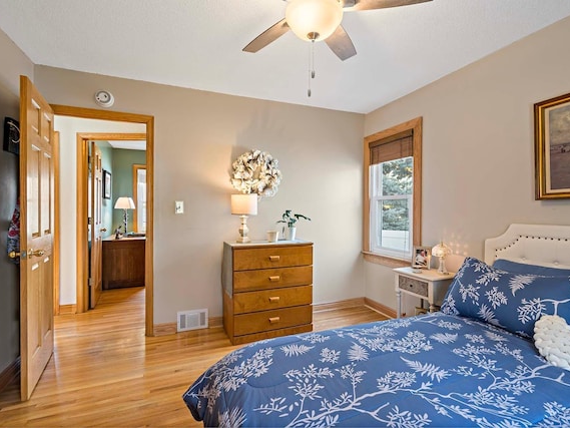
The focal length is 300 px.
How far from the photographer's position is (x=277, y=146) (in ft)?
11.4

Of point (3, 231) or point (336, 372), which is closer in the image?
point (336, 372)

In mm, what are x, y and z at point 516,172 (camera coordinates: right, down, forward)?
(1721, -305, 2207)

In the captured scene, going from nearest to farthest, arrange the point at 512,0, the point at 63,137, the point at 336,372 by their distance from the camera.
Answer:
the point at 336,372 → the point at 512,0 → the point at 63,137

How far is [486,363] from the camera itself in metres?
1.29

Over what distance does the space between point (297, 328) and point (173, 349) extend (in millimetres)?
1181

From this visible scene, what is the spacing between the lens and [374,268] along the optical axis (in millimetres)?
3766

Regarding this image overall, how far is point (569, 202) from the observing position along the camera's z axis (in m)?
1.91

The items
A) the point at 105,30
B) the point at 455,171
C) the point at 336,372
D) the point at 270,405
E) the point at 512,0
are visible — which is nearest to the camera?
the point at 270,405

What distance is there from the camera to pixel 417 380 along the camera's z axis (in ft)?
3.77

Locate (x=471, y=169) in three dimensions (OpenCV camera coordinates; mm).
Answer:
(1597, -377, 2545)

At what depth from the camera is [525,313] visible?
1.55 meters

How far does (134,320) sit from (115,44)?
277 centimetres

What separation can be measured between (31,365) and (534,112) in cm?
387

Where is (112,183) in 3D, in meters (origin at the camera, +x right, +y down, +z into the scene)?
(-3.31, -0.58, 5.76)

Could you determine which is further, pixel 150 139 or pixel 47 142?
pixel 150 139

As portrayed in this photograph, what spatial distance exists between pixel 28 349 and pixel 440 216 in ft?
11.2

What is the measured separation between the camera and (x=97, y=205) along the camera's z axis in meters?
4.34

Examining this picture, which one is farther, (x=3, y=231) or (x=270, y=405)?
(x=3, y=231)

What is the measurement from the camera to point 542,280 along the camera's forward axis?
5.25ft

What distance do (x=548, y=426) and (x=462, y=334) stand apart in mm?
659

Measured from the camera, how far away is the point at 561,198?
6.34 feet

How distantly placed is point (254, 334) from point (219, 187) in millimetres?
1540
